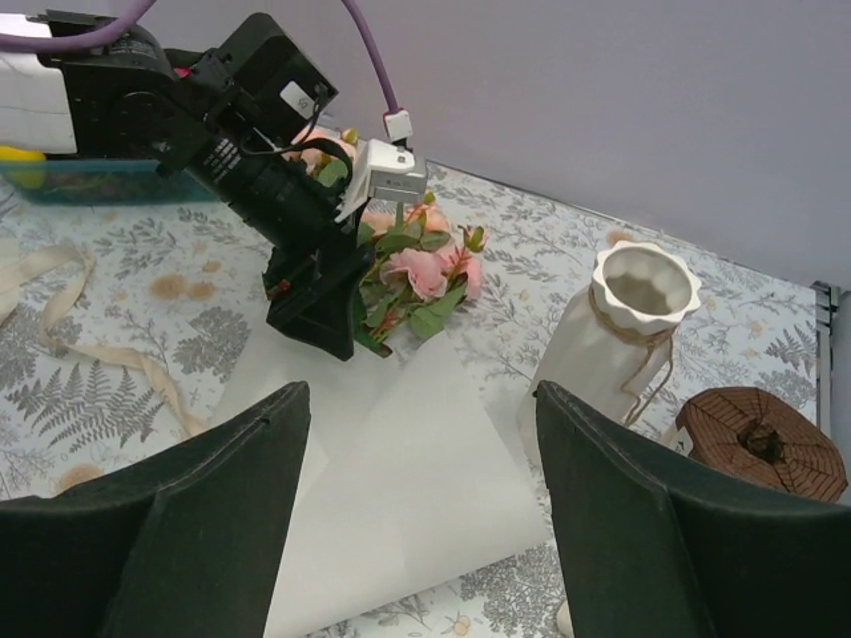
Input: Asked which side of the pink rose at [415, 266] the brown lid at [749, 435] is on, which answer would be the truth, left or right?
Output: right
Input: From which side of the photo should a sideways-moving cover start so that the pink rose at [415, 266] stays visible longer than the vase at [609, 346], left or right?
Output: right
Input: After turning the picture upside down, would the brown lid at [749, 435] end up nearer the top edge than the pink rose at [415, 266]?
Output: yes
